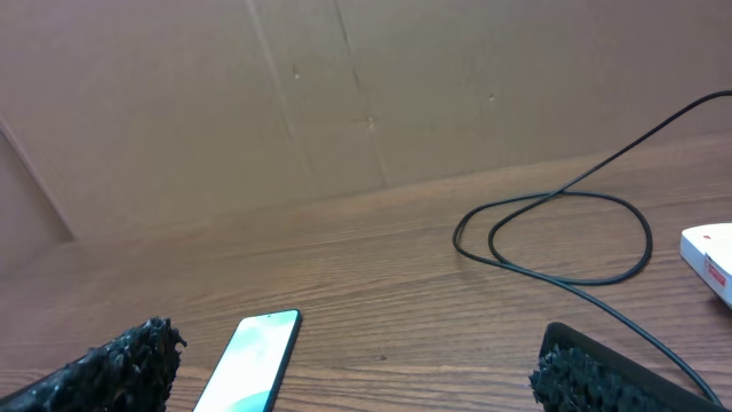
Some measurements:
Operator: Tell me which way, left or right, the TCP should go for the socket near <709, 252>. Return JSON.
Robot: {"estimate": "right"}
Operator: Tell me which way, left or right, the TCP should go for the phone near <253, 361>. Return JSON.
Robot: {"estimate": "left"}
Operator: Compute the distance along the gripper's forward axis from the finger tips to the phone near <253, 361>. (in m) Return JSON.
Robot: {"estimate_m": 0.189}
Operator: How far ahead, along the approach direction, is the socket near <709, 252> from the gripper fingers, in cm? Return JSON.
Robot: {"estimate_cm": 18.1}
